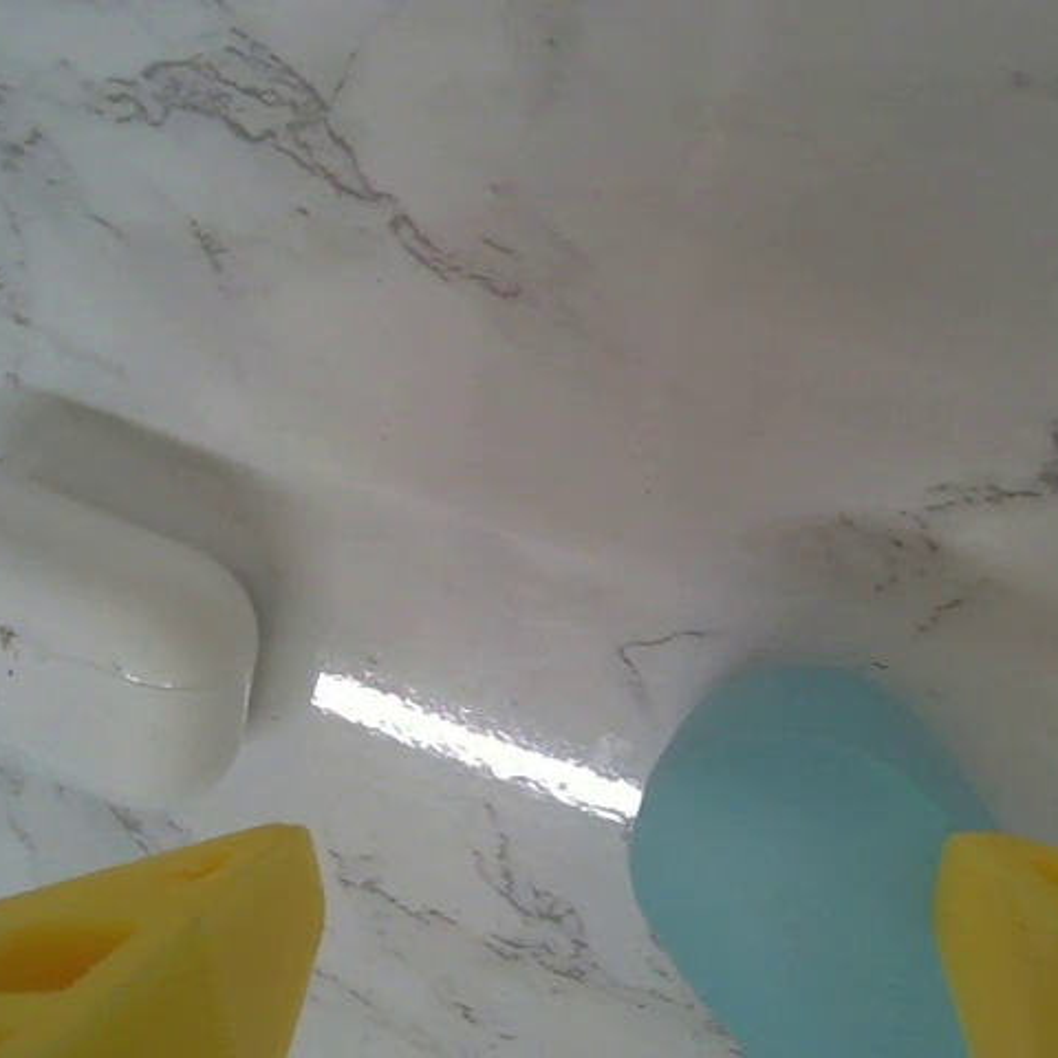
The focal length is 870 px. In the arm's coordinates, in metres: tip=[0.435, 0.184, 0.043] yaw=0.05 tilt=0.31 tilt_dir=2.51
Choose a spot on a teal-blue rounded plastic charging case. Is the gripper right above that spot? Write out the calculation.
Teal-blue rounded plastic charging case: at (801, 847)
Spot straight below the gripper: (646, 820)
Offset right in the picture ≈ 0.018 m
Offset up in the picture ≈ 0.000 m
Picture right, in the arm's axes = (cos(yaw), sin(yaw)) = (cos(0.05), sin(0.05)) = (0.999, 0.050)
Picture up, in the arm's axes = (-sin(yaw), cos(yaw)) = (-0.050, 0.999)
Move = offset right × picture right + offset up × picture up = 0.018 × (0.999, 0.050) + 0.000 × (-0.050, 0.999) = (0.018, 0.001) m
Goal = tip + move = (0.435, 0.184) + (0.018, 0.001) = (0.453, 0.185) m
Distance to move = √(0.018² + 0.001²) = 0.018 m
Lined up (within 0.02 m)? 0.018 < 0.02, so yes
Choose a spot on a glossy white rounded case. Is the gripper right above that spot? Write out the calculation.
Glossy white rounded case: at (84, 640)
Spot straight below the gripper: (646, 820)
Offset right in the picture ≈ -0.081 m
Offset up in the picture ≈ 0.014 m
Picture right, in the arm's axes = (cos(yaw), sin(yaw)) = (cos(0.05), sin(0.05)) = (0.999, 0.050)
Picture up, in the arm's axes = (-sin(yaw), cos(yaw)) = (-0.050, 0.999)
Move = offset right × picture right + offset up × picture up = -0.081 × (0.999, 0.050) + 0.014 × (-0.050, 0.999) = (-0.082, 0.010) m
Goal = tip + move = (0.435, 0.184) + (-0.082, 0.010) = (0.353, 0.194) m
Distance to move = √((-0.082)² + 0.010²) = 0.083 m
Lined up (within 0.02 m)? 0.083 ≥ 0.02, so no
